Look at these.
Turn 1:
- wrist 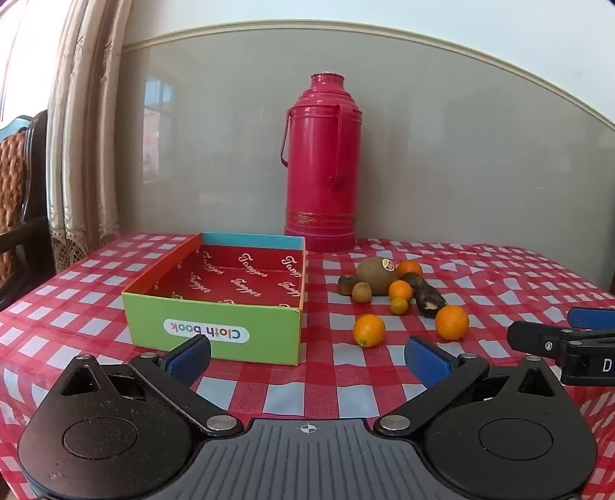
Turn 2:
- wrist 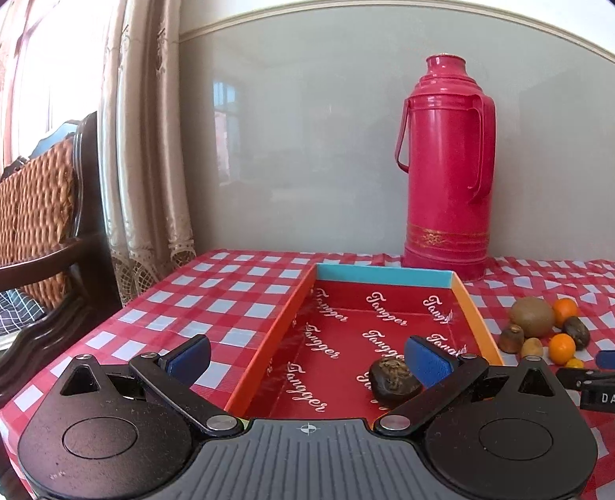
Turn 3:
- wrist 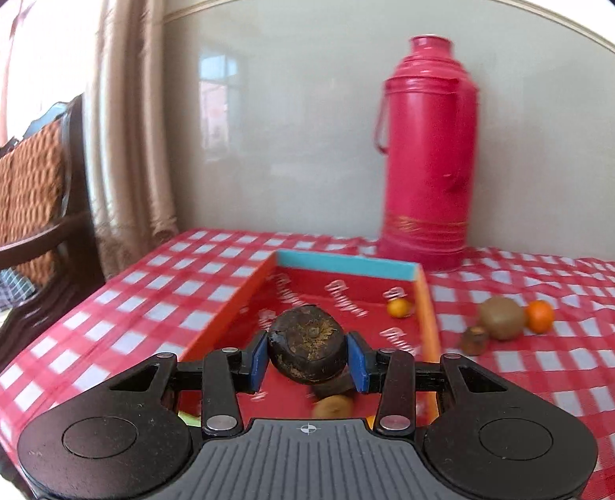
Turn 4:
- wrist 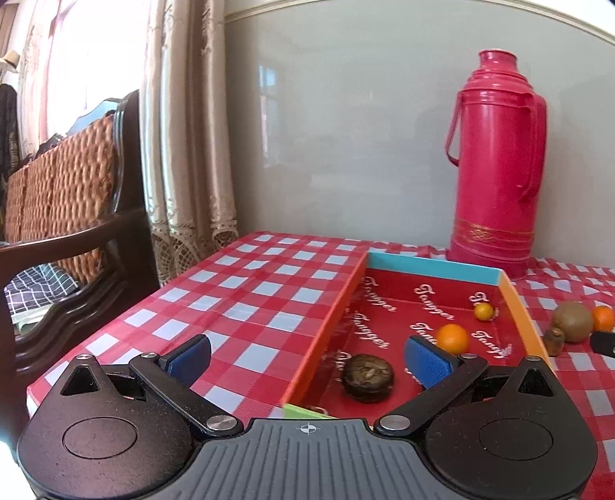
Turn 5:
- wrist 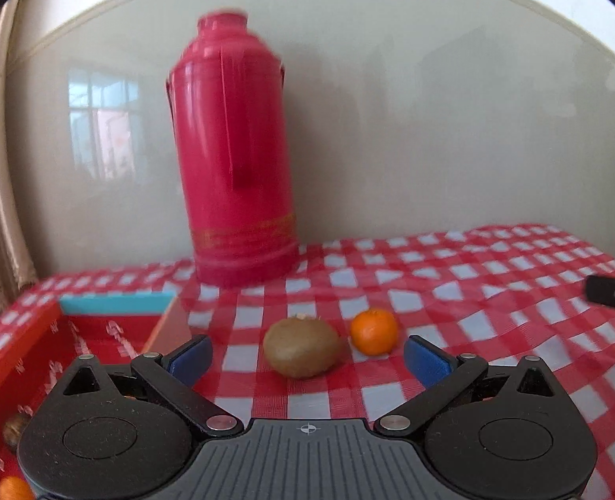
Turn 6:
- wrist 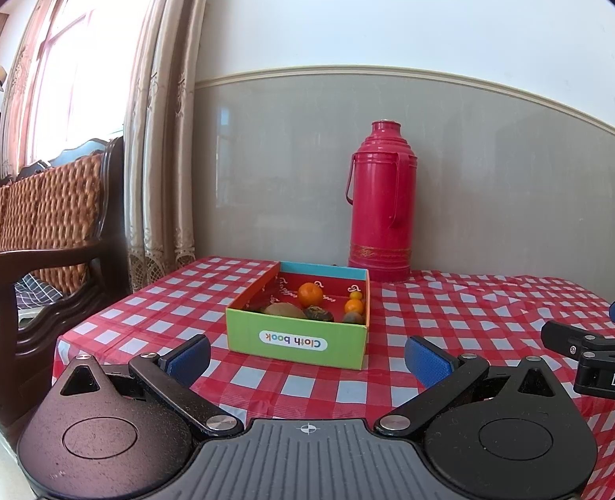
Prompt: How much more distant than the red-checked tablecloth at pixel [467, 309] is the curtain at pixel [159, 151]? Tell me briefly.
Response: I'd say 0.221 metres.

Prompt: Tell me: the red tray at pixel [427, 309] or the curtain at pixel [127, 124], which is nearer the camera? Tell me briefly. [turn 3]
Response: Going with the red tray.

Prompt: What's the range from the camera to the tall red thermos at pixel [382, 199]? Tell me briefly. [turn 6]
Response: Estimated at 0.596 metres.

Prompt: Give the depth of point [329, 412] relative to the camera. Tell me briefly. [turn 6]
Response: 0.243 metres.

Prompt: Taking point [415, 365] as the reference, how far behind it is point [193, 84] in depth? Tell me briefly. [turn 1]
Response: Approximately 0.488 metres.

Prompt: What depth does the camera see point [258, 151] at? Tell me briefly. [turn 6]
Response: It's 0.787 metres away.

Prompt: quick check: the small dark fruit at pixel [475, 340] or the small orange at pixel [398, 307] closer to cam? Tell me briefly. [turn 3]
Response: The small dark fruit is closer to the camera.

